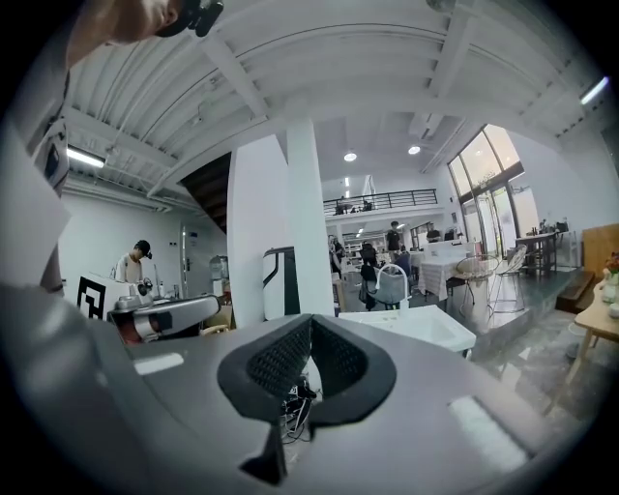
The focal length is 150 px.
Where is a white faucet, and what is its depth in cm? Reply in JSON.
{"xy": [404, 302], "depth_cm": 82.9}
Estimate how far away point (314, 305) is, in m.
0.96
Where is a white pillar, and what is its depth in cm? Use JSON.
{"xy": [308, 229], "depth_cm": 100.3}
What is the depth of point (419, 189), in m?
5.79
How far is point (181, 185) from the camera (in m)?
2.03
